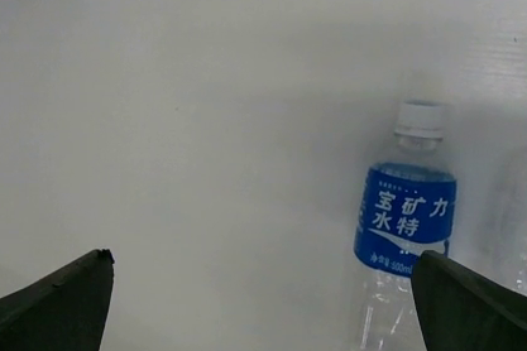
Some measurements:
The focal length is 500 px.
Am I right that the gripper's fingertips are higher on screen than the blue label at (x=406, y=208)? no
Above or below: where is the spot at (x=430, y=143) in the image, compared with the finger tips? above
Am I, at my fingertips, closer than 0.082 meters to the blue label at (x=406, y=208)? no
